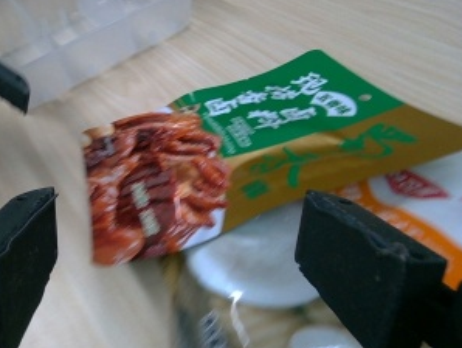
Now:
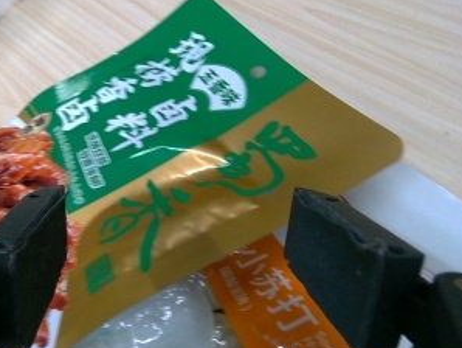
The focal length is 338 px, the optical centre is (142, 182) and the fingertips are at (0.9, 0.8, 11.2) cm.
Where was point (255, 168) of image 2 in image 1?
[368, 145]
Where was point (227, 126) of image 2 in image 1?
[342, 124]
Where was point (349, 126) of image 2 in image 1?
[441, 127]
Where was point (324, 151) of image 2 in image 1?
[423, 138]
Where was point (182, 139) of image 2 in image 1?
[307, 127]
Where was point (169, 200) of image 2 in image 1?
[301, 158]
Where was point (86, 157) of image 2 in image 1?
[234, 129]
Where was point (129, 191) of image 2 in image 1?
[269, 151]
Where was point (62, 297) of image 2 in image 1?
[222, 203]
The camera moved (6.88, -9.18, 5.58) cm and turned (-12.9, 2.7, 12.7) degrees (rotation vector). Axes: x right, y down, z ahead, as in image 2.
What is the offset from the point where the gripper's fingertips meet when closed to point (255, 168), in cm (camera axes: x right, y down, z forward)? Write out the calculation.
Match in image 1: (368, 145)
Lens distortion: small
With the camera's turn undone = (368, 145) rotated by (12.9, -2.7, -12.7) degrees = (338, 17)
Shift in y = 17 - 168 = -151 px
Pixels from centre = 17 - 182 = -165 px
Depth = (focal length * move down - pixels from centre * move ahead) / shift = (338 * (-9.18) - (-165) * 5.58) / (-151) = (-3102.84 - (-920.7)) / (-151) = -2182.14 / (-151) = 14.5 cm
Right of the camera = (x - centre x) * depth / focal length = (255 - 142) * 14.5 / 338 = 4.8 cm
Down from the camera = (y - centre y) * depth / focal length = (168 - 182) * 14.5 / 338 = -0.6 cm
From the fingertips = (right, down, depth) - fingertips = (4.8, -0.6, 14.5) - (0.9, 0.8, 11.2) = (3.9, -1.4, 3.3) cm
If I closed now, would that point be between the fingertips? no
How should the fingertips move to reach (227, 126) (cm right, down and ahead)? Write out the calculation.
Match in image 1: (342, 124)
Lens distortion: small
With the camera's turn undone = (342, 124) rotated by (12.9, -2.7, -12.7) degrees = (309, 0)
Shift in y = 0 - 126 = -126 px
Pixels from centre = 0 - 182 = -182 px
Depth = (focal length * move down - pixels from centre * move ahead) / shift = (338 * (-9.18) - (-182) * 5.58) / (-126) = (-3102.84 - (-1015.56)) / (-126) = -2087.28 / (-126) = 16.6 cm
Right of the camera = (x - centre x) * depth / focal length = (227 - 142) * 16.6 / 338 = 4.2 cm
Down from the camera = (y - centre y) * depth / focal length = (126 - 182) * 16.6 / 338 = -2.8 cm
From the fingertips = (right, down, depth) - fingertips = (4.2, -2.8, 16.6) - (0.9, 0.8, 11.2) = (3.3, -3.6, 5.4) cm
If I closed now, would that point be between the fingertips? no
